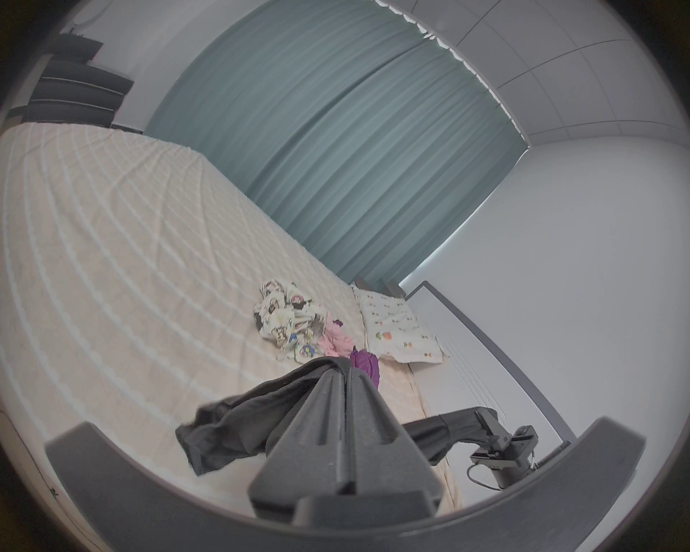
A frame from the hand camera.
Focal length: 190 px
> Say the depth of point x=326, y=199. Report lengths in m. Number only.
1.526
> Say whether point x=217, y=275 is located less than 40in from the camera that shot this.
yes
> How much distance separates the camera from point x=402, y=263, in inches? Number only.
69.8
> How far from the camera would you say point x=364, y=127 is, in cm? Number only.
131.2
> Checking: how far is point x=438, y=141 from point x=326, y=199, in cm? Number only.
116.6
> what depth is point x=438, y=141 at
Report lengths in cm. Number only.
134.5
